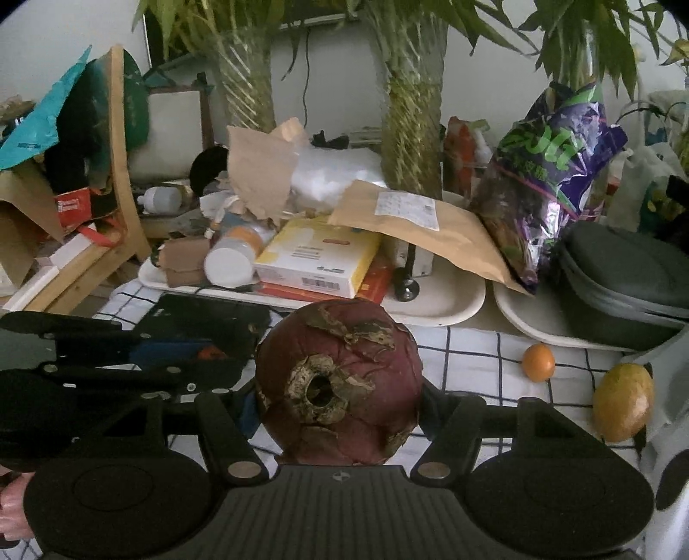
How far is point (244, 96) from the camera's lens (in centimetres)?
35.9

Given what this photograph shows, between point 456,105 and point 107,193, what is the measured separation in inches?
36.22

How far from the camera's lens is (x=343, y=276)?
0.967 feet

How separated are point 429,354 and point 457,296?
0.247ft

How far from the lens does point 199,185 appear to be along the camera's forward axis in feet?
2.40

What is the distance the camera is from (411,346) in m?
0.11

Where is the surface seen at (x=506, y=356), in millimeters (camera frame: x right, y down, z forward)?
(138, 47, 242)

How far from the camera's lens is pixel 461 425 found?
73 millimetres

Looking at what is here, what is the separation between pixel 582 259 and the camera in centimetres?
22.0

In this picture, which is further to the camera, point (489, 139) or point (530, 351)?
point (489, 139)

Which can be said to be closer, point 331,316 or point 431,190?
point 331,316

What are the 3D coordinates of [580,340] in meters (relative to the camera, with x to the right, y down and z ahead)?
(0.208, 0.035, 0.222)

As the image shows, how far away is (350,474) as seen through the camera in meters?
0.06

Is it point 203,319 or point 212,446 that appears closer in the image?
point 212,446

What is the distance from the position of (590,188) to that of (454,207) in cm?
15.2

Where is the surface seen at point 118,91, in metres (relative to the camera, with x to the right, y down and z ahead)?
(-0.528, -0.492, 0.503)

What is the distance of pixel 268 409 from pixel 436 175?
0.34 metres

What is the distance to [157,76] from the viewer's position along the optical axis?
66.4 cm

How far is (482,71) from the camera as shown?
2.004ft

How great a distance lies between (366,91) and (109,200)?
0.73 metres

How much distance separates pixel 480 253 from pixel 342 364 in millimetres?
220

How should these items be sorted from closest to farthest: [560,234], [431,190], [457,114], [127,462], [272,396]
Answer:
[127,462] < [272,396] < [560,234] < [431,190] < [457,114]

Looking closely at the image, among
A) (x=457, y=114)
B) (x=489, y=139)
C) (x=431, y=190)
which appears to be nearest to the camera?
(x=431, y=190)
